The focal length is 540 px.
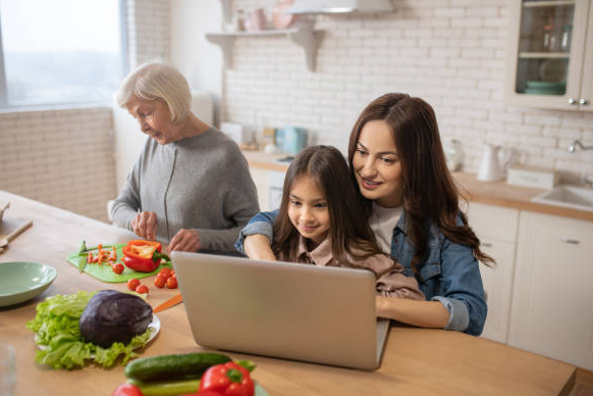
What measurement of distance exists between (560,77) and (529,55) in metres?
0.22

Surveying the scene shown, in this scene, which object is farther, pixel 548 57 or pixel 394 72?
pixel 394 72

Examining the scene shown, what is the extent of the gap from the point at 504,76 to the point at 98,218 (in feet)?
12.0

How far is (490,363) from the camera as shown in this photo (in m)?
1.21

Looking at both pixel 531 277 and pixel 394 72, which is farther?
pixel 394 72

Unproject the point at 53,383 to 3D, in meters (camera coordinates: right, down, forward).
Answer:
(-0.50, 0.38, 1.12)

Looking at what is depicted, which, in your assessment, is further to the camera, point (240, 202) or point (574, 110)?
point (574, 110)

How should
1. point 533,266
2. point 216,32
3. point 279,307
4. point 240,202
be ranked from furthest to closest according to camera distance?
point 216,32, point 533,266, point 240,202, point 279,307

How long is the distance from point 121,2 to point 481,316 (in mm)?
4552

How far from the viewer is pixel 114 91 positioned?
5013 millimetres

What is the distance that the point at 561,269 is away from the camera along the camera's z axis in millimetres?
2874

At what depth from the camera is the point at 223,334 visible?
1192 millimetres

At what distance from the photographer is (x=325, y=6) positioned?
3659 mm

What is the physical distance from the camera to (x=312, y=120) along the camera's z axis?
4.44 metres

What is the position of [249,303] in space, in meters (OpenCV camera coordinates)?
(-0.10, 0.22, 1.11)

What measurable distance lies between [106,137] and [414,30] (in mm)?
2863

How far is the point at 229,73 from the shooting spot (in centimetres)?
490

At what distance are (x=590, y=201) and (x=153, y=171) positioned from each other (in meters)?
2.49

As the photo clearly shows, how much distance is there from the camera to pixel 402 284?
1407mm

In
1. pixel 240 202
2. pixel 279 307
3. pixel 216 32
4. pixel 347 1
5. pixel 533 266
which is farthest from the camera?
pixel 216 32

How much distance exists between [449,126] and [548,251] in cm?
118

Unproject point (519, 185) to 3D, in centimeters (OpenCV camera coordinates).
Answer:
(136, -8, 330)

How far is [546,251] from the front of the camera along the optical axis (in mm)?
2900
